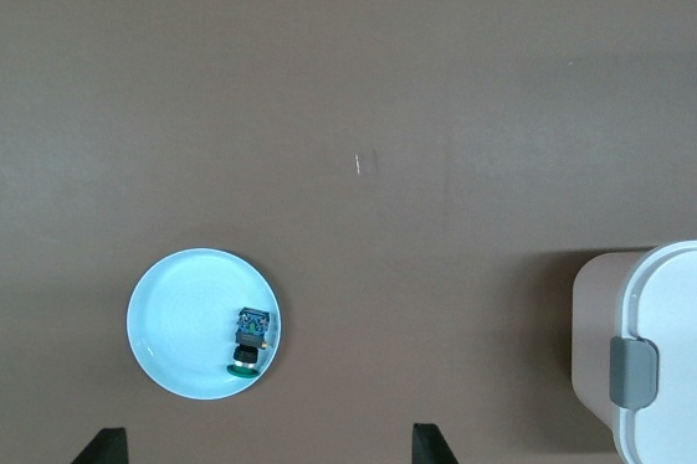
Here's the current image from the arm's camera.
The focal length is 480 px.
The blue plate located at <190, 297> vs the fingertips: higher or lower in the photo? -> Higher.
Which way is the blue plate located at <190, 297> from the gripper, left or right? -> left
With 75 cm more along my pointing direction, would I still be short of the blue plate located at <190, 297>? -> No.
